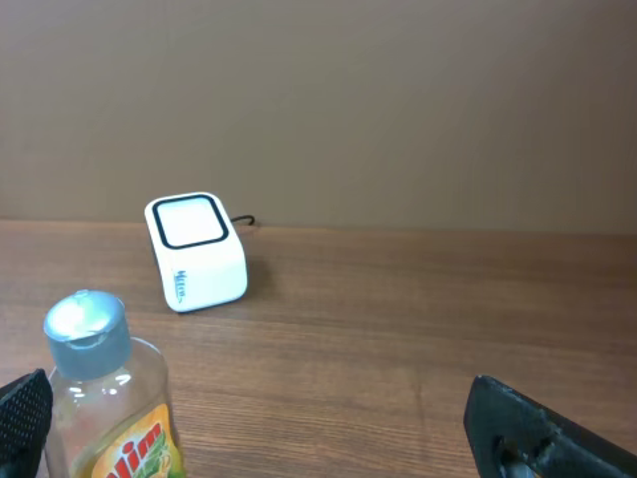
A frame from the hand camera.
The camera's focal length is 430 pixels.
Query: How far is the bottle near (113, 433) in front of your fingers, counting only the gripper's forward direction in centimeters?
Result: The approach-axis offset between the TCP and the bottle near (113, 433) is 5.8 cm.
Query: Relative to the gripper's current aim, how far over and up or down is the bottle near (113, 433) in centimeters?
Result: The end effector points straight at the bottle near (113, 433) after shifting 6.1 cm to the left and 7.9 cm down.
